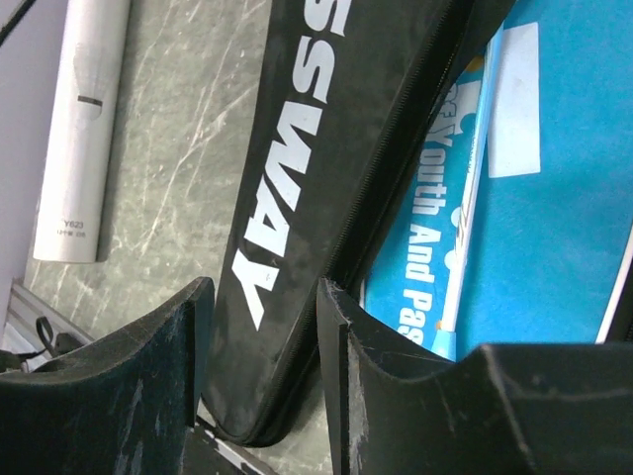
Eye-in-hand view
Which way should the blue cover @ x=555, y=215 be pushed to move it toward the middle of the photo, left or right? left
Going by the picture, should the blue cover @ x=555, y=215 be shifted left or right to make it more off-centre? right
